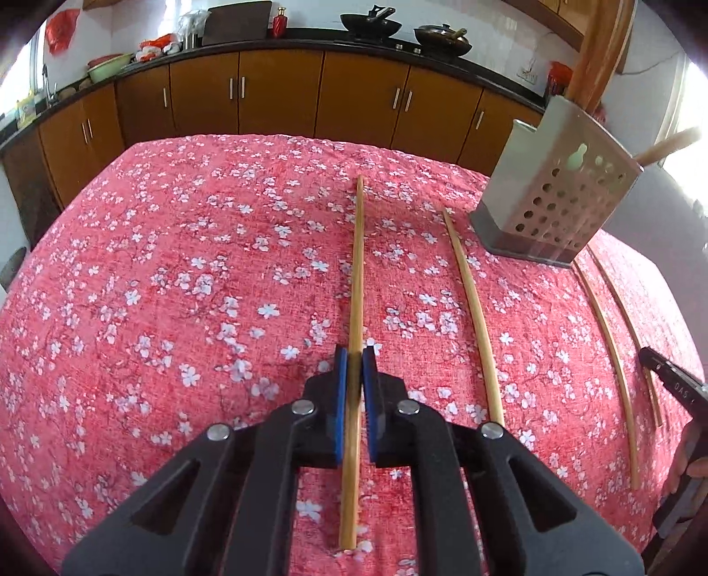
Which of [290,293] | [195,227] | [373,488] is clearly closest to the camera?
[373,488]

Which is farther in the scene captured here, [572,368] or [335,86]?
[335,86]

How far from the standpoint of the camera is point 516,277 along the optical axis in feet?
0.628

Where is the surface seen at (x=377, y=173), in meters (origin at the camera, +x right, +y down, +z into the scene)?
(0.024, -0.113, 0.249)

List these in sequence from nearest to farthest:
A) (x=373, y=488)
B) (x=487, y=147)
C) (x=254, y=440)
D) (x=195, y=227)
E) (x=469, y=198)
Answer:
(x=254, y=440)
(x=373, y=488)
(x=195, y=227)
(x=469, y=198)
(x=487, y=147)

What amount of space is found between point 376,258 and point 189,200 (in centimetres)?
15.7

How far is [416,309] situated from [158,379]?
0.144m

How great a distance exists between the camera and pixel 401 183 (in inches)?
9.65

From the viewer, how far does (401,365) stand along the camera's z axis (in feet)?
0.428

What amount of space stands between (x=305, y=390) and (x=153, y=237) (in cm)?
15.8

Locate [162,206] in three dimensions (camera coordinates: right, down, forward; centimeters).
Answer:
(-15.7, -6.8, 17.6)

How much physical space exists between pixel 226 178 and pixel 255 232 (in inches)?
3.31

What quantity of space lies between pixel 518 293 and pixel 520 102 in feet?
4.585

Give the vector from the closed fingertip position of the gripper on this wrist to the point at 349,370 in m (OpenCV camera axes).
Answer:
(-0.001, 0.002, -0.011)

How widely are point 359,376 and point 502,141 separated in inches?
59.47

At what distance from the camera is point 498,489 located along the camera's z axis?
4.5cm

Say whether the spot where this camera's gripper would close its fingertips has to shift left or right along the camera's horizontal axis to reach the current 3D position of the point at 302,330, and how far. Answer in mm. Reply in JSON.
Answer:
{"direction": "left", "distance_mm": 25}

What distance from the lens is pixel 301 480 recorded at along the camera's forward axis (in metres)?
0.089

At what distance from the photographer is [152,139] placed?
0.986 m

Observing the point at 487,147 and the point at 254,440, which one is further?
the point at 487,147

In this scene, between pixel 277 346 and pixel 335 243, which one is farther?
pixel 335 243

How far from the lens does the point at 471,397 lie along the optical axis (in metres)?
0.124

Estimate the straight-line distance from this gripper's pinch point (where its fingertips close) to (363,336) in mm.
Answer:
14

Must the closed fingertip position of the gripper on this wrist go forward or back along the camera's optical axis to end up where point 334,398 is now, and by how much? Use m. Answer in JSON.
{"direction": "back", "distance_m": 0.047}

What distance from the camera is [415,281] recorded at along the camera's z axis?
0.167 m

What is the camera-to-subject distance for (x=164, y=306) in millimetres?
125

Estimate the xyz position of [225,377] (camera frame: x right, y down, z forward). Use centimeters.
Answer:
(-5.9, 4.0, 11.0)
